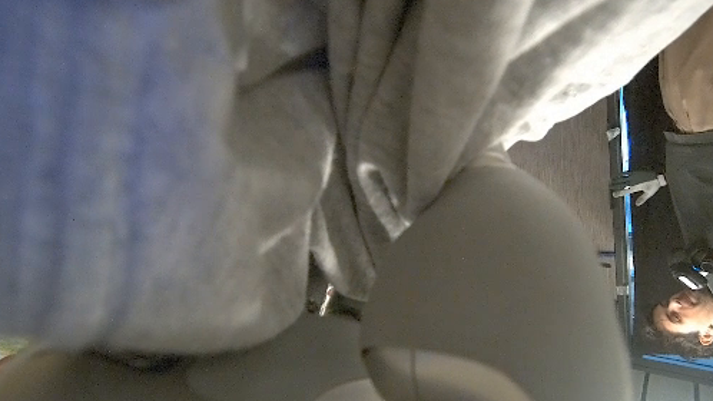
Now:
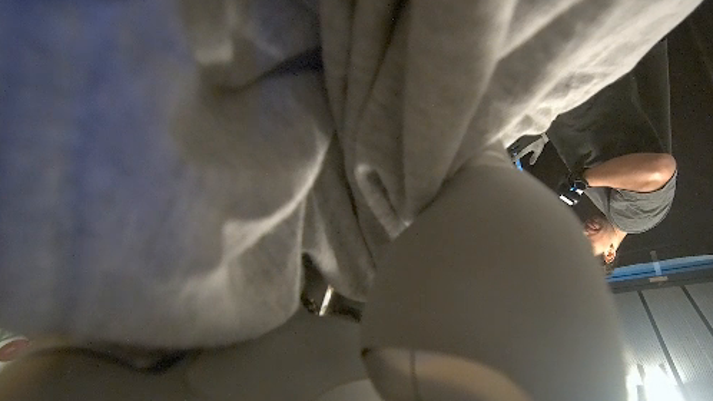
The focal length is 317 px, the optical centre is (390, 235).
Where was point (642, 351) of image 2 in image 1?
out of view
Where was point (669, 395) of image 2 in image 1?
out of view
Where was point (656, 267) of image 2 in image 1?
out of view
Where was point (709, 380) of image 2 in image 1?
out of view
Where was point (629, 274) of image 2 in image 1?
out of view
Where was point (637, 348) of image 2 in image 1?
out of view
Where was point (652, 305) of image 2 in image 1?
out of view
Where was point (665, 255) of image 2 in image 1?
out of view
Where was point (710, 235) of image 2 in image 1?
out of view
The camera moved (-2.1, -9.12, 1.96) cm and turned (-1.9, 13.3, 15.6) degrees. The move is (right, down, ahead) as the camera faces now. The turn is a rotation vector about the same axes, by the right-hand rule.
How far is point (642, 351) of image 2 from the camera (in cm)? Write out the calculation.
In image 1: out of view, so can't triangulate
Depth ≈ 159.5 cm
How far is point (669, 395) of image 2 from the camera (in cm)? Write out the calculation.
In image 1: out of view, so can't triangulate
Depth ≈ 138.5 cm
